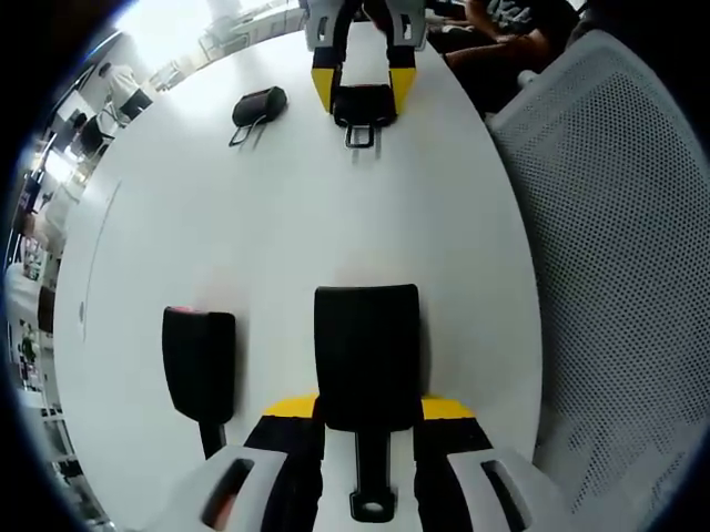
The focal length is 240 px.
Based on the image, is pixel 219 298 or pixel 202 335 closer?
pixel 202 335

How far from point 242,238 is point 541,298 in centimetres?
23.5

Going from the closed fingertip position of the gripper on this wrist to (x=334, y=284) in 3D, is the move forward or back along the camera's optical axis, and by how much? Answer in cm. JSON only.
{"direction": "forward", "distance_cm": 2.5}

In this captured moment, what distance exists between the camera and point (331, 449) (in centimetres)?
11.8

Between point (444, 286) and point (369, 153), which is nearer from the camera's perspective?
point (444, 286)

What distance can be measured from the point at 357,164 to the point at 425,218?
0.066 meters

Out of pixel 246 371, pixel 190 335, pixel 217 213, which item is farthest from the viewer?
pixel 217 213

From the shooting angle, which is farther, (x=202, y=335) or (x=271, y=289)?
(x=271, y=289)

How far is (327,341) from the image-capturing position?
0.340ft

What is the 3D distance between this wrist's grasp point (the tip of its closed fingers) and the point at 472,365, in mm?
62

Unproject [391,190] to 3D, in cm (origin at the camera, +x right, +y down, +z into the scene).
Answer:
(1.7, -6.3, 15.3)

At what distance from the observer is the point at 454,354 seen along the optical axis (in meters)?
0.127

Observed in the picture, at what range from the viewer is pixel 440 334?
0.429ft

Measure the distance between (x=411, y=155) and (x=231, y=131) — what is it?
0.193 m

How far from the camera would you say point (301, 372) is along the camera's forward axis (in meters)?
0.130

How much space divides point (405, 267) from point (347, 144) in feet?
0.357

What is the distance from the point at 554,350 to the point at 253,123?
0.335m

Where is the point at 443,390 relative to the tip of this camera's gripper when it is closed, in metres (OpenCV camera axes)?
(0.042, 0.006, 0.007)

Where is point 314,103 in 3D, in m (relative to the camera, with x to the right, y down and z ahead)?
(-0.052, -0.180, 0.183)

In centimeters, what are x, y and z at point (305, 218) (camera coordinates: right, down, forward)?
(-4.1, -4.3, 15.2)

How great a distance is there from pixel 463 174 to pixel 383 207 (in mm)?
70

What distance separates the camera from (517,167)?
0.533ft

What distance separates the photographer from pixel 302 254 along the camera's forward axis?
146mm

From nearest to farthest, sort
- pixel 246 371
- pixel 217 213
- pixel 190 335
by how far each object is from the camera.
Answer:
pixel 190 335, pixel 246 371, pixel 217 213

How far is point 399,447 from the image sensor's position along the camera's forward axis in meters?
0.116

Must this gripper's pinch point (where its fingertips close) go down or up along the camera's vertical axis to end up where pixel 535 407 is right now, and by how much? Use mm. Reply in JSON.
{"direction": "down", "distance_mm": 28}

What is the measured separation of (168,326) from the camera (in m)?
0.109
